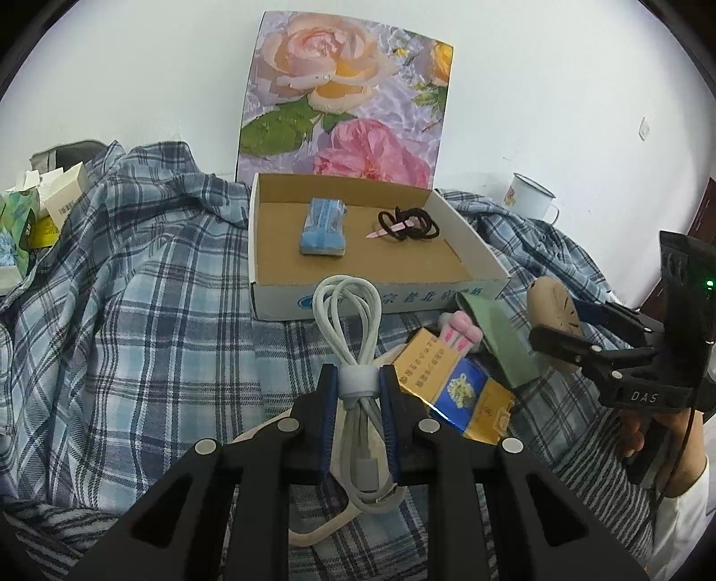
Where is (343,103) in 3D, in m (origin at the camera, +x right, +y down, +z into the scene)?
(-0.020, -0.277, 0.310)

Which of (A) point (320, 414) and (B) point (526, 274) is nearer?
(A) point (320, 414)

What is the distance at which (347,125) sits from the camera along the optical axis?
32.9 centimetres

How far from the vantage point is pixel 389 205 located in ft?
1.167

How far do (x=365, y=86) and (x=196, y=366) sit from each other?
1.298ft

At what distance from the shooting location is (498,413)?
147mm

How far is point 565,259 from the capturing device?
1.338ft

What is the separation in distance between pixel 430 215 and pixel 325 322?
291mm

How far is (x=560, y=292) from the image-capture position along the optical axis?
0.599 ft

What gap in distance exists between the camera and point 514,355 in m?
0.202

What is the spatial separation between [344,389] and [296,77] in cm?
38.9

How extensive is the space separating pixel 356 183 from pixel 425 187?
0.136 meters

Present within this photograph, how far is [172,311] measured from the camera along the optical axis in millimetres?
181

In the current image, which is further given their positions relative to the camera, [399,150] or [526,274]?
[399,150]

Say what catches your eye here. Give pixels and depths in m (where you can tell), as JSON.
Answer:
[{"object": "coiled white cable", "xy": [347, 313]}, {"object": "blue packet", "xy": [324, 228], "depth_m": 0.243}, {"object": "plaid blanket", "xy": [133, 278], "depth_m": 0.172}, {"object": "beige slotted disc", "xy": [557, 309], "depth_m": 0.173}]

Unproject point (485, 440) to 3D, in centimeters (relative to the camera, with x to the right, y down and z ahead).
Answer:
(7.3, 8.0, 13.1)

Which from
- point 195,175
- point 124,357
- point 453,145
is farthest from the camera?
point 453,145

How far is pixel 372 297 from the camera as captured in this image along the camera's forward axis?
14.0 centimetres
